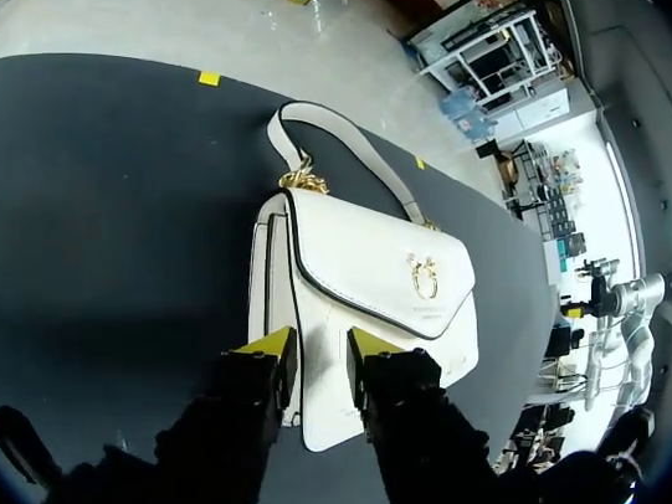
If you measured from the camera, would the spot at pixel column 280, row 284 or the gold clasp at column 422, row 274 be closer? Answer in a sentence.
Looking at the spot at pixel column 280, row 284 and the gold clasp at column 422, row 274, the camera sits closer to the spot at pixel column 280, row 284.
What depth would a depth sensor at the camera report for the spot at pixel column 339, row 87, in millimetres? No need to be exact. Answer in a sentence.
The camera sees the spot at pixel column 339, row 87 at a depth of 1571 mm.
The spot at pixel column 301, row 22 nearer to the lens than the spot at pixel column 240, row 210?
no
What's the distance from my viewpoint to the spot at pixel column 174, row 273, in millimetres? No need to be exact. Answer in a sentence.
The camera sees the spot at pixel column 174, row 273 at a depth of 130 mm.
How far is the spot at pixel column 280, row 284 from the gold clasp at column 422, row 274, in millimetres? No need to be exact. Answer in a sentence.
A string stretched from the spot at pixel column 280, row 284 to the gold clasp at column 422, row 274 would measure 103 mm.
